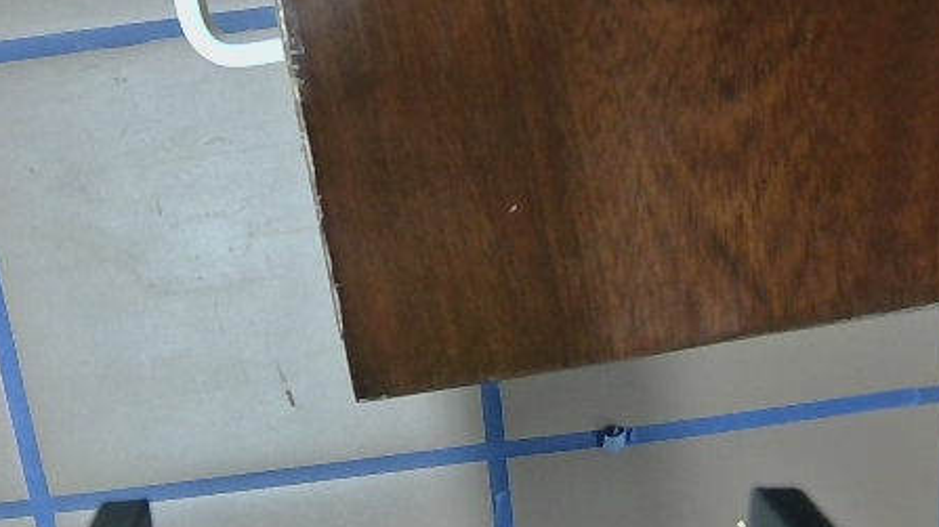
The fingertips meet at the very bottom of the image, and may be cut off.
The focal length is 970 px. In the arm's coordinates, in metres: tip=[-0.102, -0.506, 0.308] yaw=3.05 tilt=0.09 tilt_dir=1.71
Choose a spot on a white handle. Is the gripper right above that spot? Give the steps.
White handle: at (221, 45)
Going straight down, the gripper lands at: (409, 298)
Offset right in the image ~ -0.054 m
Offset up in the image ~ 0.065 m
Image right, in the arm's axes = (cos(yaw), sin(yaw)) = (cos(3.05), sin(3.05)) = (-0.996, 0.091)
Image up, in the arm's axes = (-sin(yaw), cos(yaw)) = (-0.091, -0.996)
Move = offset right * image right + offset up * image up = -0.054 * (-0.996, 0.091) + 0.065 * (-0.091, -0.996) = (0.048, -0.070) m
New position = tip + move = (-0.102, -0.506) + (0.048, -0.070) = (-0.054, -0.576) m
Distance to move = sqrt(0.048**2 + (-0.070)**2) = 0.085 m
Lined up (within 0.02 m)? 0.085 >= 0.02, so no
